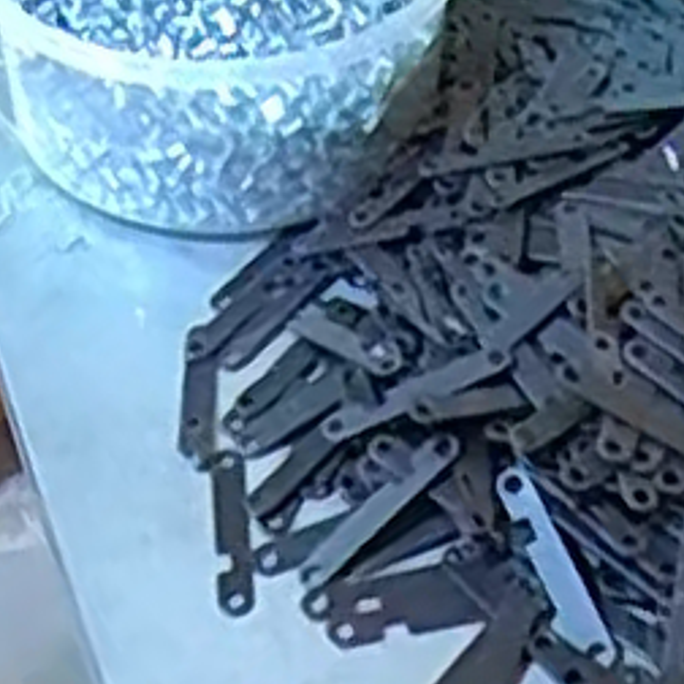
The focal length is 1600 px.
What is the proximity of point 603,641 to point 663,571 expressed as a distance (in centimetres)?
2.2

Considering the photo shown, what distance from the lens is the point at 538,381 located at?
1.352ft

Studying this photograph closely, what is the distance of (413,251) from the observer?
46.7 centimetres

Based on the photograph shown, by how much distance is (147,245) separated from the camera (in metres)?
0.50

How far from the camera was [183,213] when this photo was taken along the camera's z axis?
487 mm

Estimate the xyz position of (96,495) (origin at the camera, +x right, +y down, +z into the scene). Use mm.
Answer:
(-64, 40, 417)

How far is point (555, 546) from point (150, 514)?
10.3 centimetres

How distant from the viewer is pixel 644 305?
42.2 centimetres

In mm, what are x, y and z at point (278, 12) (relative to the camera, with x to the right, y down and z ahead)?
(-20, -104, 498)

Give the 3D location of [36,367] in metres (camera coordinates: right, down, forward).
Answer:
(-0.087, 0.007, 0.453)

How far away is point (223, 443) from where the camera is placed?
17.04 inches

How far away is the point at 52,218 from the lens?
19.74 inches

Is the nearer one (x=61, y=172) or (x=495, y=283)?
(x=495, y=283)

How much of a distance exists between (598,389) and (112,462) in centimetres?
12.9

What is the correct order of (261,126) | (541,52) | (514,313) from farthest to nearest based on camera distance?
(541,52), (261,126), (514,313)

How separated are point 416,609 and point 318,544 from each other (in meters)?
0.03

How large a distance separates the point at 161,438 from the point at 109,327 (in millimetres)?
49

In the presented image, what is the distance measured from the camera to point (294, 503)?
415 mm

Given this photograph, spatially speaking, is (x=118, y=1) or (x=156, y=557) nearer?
(x=156, y=557)

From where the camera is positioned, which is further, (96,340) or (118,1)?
(118,1)

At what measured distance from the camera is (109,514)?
413 millimetres

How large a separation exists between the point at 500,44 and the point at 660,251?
0.14 m

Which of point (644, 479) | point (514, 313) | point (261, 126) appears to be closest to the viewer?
point (644, 479)
